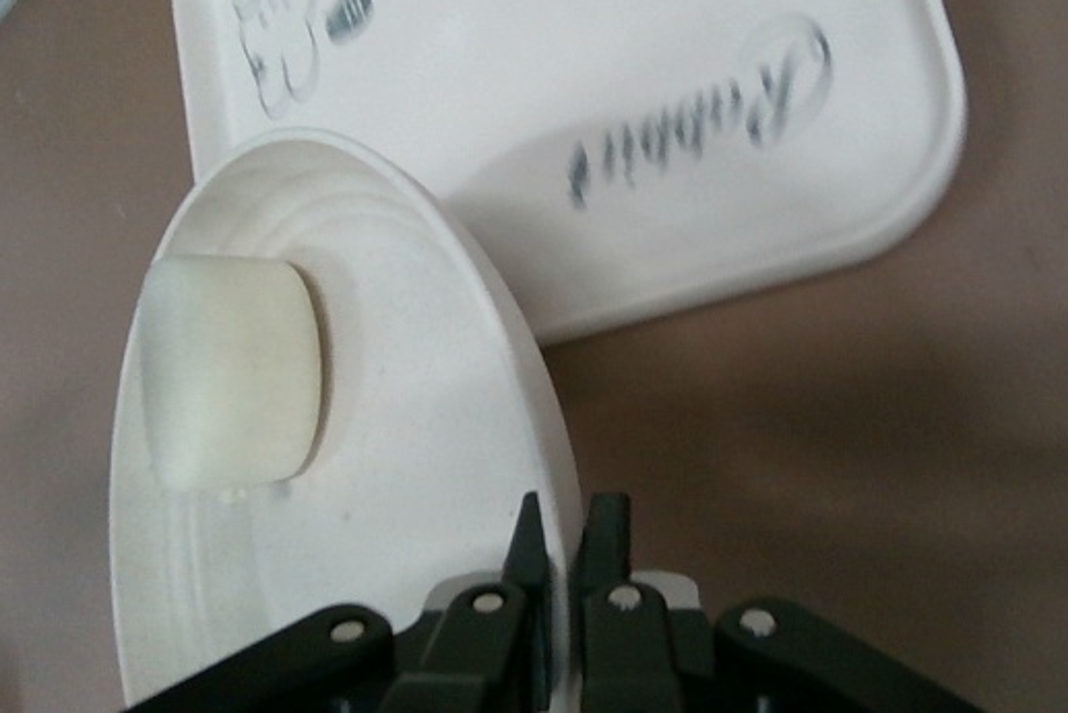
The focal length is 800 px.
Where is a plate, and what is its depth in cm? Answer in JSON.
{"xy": [399, 370], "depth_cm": 21.4}
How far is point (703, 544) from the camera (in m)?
0.21
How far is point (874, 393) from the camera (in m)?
0.19
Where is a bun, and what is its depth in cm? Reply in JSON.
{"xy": [234, 370], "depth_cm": 21.7}
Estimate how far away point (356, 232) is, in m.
0.22
